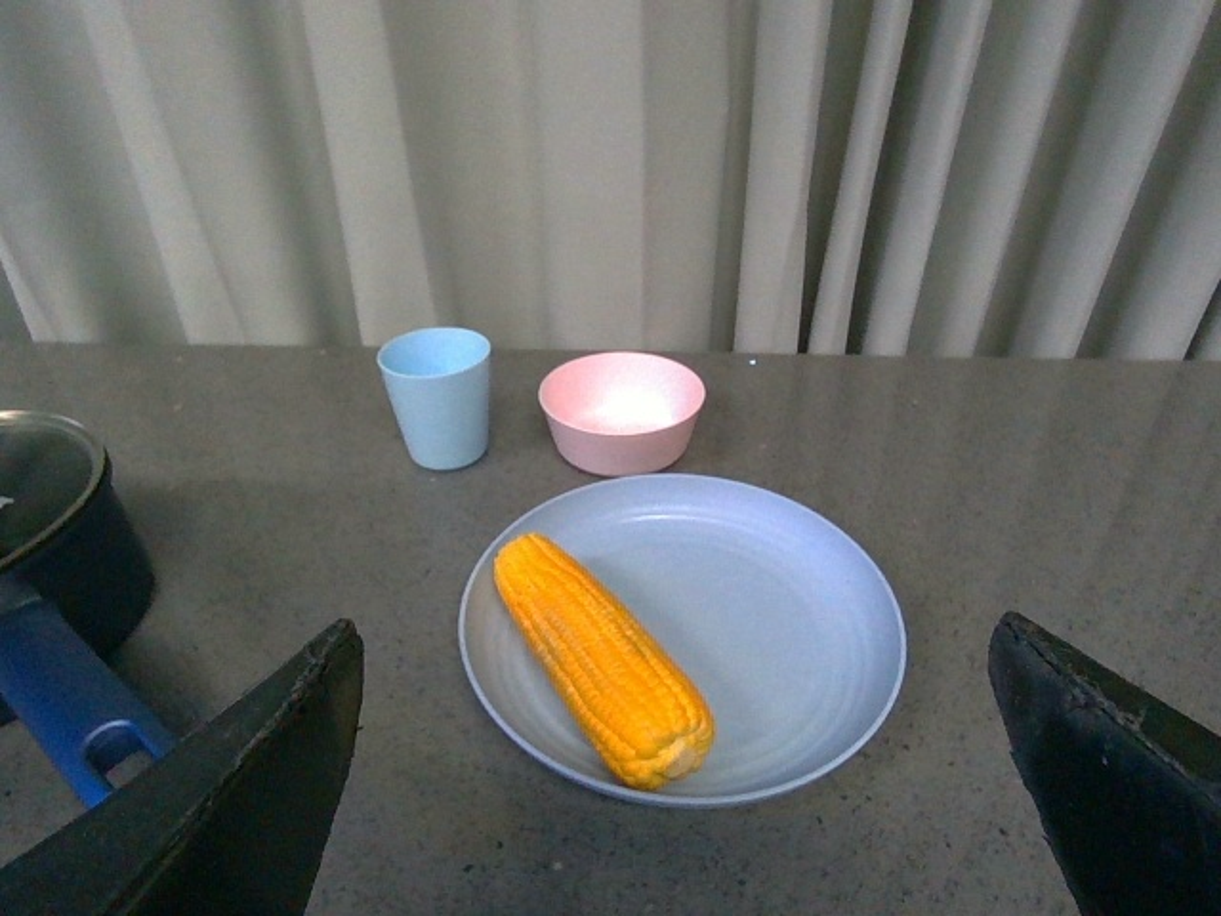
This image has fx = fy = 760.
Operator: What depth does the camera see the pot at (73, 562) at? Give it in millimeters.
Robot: 368
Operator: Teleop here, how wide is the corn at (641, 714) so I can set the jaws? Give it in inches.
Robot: 1.8
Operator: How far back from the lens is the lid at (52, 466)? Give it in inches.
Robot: 17.0
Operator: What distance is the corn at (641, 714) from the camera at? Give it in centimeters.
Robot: 31.5
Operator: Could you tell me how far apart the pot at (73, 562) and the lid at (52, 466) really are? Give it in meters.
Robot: 0.098
